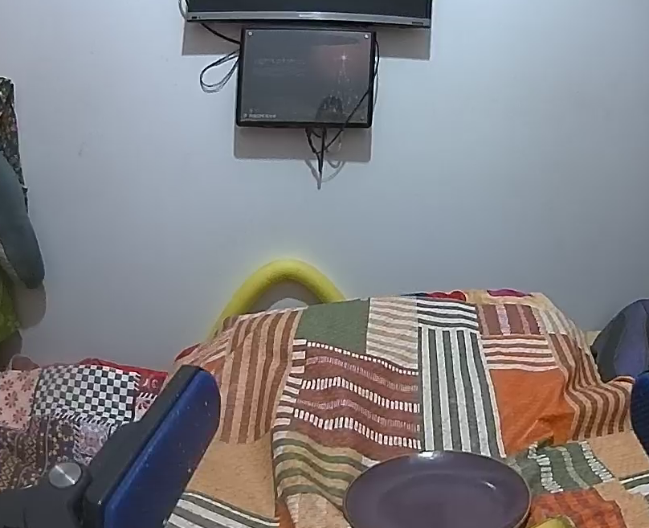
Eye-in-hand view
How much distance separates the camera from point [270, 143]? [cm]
The camera is 144.2 cm from point [270, 143].
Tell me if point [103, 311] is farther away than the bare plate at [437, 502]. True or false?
true
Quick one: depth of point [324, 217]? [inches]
That's 59.3 in.
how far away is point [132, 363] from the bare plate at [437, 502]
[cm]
I get 137.4 cm.
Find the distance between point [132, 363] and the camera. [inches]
I'd estimate 63.0 in.
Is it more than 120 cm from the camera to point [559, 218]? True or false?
true
